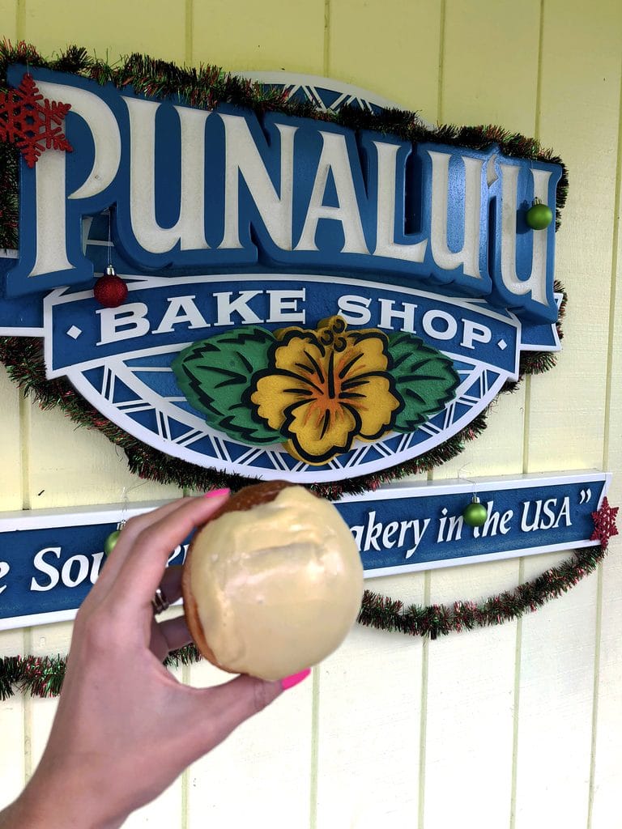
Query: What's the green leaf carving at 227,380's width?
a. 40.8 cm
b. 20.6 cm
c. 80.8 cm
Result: b. 20.6 cm
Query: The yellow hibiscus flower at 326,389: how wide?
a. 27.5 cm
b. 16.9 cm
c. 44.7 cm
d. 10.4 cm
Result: a. 27.5 cm
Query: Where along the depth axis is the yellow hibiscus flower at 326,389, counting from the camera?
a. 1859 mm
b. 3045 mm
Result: a. 1859 mm
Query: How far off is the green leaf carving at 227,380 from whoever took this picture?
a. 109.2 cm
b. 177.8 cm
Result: b. 177.8 cm
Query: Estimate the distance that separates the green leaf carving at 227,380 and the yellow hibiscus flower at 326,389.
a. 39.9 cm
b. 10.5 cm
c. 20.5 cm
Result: c. 20.5 cm
